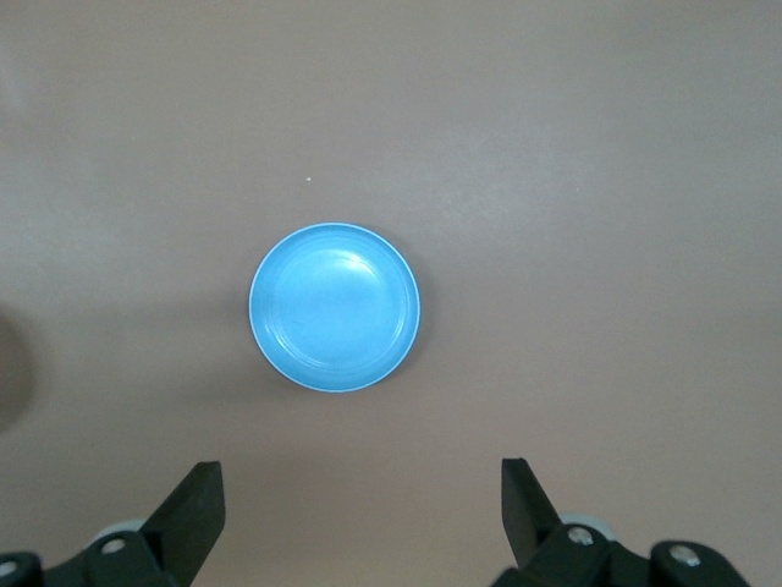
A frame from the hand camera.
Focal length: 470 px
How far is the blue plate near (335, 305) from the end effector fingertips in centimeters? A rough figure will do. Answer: ~40cm
